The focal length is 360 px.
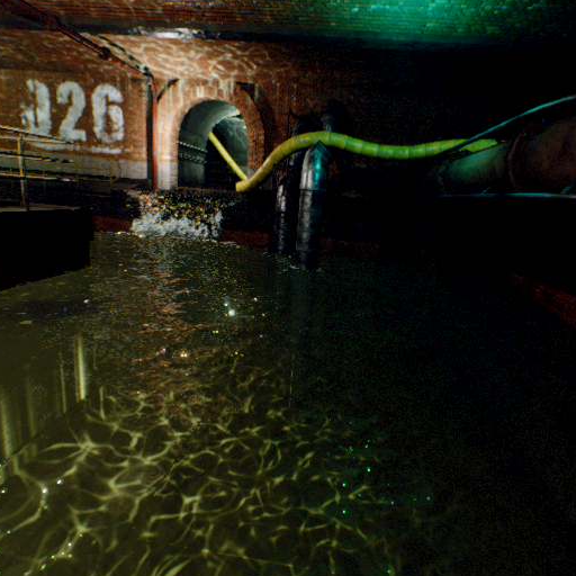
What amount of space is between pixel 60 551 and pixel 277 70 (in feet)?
43.9

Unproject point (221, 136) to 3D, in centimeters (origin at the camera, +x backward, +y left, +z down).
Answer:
(-2345, 432, -990)

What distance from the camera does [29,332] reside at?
6.87m

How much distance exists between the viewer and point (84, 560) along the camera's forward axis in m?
5.87

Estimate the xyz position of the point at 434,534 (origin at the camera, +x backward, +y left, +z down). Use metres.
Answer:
(-6.49, -2.66, 4.44)

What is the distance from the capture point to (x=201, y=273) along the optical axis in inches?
519

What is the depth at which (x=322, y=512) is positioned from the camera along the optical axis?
7206mm

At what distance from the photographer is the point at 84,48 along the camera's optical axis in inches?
479

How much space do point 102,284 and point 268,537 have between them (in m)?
10.7

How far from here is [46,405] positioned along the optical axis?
751 cm

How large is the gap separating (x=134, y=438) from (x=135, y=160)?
429 inches

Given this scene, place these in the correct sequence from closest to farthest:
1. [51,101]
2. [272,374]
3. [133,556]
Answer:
[133,556], [272,374], [51,101]

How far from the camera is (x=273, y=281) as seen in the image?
38.4 feet

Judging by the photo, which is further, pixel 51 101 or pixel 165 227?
pixel 51 101

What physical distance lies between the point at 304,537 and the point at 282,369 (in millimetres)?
5632

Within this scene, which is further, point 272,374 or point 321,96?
point 321,96

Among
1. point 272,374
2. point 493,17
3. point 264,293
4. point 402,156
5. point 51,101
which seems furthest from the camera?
point 51,101

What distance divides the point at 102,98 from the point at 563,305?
16560mm

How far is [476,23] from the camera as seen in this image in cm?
725

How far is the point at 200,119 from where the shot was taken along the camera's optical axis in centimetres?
1739

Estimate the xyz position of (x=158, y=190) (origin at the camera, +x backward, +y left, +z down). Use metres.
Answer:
(-14.55, 5.15, -3.90)

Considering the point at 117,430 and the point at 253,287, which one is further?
the point at 253,287

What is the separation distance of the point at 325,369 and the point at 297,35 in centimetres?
936
